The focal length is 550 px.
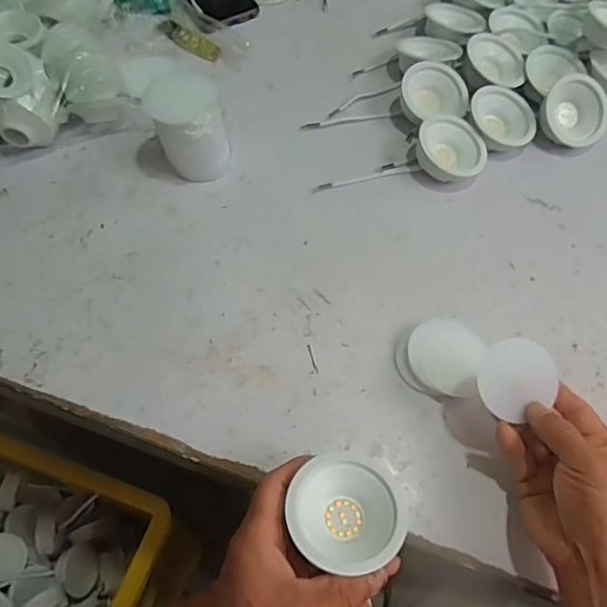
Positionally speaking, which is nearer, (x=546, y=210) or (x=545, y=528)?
(x=545, y=528)

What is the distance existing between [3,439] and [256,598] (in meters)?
0.625

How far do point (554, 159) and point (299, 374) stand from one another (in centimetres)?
35.2

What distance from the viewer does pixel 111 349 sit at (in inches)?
17.58

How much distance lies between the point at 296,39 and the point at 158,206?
279mm

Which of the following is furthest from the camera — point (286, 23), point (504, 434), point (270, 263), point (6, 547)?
point (6, 547)

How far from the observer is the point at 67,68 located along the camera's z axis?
0.535 metres

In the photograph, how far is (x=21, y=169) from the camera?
52.9 cm

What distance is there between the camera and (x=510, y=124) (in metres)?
0.564

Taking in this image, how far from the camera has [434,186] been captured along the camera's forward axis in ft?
1.760

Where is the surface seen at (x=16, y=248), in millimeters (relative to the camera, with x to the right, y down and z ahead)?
(-254, -49, 485)

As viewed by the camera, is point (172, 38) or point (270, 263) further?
point (172, 38)

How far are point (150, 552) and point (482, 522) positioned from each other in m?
0.450

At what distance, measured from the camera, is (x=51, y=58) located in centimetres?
53.5

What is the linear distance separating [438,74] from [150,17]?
1.076 ft

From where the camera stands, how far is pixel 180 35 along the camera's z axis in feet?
2.035

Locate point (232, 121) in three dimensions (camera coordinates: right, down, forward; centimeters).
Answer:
(-7.3, -18.9, 56.9)

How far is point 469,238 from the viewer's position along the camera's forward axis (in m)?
0.511

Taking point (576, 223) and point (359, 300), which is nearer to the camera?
point (359, 300)

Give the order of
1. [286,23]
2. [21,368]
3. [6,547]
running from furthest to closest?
1. [6,547]
2. [286,23]
3. [21,368]

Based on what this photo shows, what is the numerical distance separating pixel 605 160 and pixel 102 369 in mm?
532

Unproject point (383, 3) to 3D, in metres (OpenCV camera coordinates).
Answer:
(0.097, -0.366, 0.668)

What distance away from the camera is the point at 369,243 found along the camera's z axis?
0.505 meters
